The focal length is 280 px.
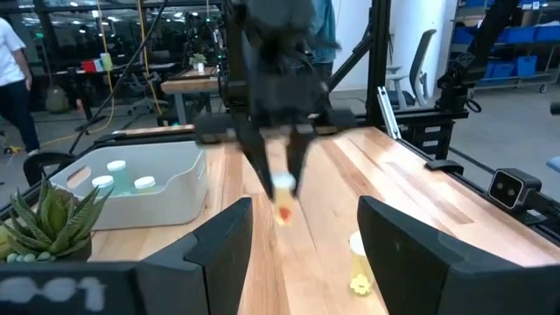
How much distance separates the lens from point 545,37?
12.491 ft

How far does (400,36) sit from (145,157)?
11.272 feet

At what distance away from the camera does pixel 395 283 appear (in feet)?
0.255

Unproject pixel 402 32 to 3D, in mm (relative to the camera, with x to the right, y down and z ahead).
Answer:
(1367, -1438, 3175)

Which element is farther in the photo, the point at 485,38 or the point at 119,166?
the point at 485,38

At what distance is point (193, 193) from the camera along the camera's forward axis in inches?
15.83

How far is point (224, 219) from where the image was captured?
0.084 metres

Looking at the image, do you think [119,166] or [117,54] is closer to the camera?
[119,166]

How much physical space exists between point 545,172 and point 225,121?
8.859ft

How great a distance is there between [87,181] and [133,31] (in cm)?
390.9

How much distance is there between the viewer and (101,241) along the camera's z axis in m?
0.372

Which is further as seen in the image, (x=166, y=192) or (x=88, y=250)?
(x=166, y=192)

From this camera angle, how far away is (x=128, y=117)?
3632mm

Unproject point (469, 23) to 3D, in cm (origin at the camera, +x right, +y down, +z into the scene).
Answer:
(256.9, -187.5, 383.5)

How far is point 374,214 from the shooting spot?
0.089m

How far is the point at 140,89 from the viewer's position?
358.5 centimetres

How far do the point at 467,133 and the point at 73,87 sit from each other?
192.27 inches

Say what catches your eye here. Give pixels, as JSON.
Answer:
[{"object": "pill bottle", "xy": [283, 197]}]
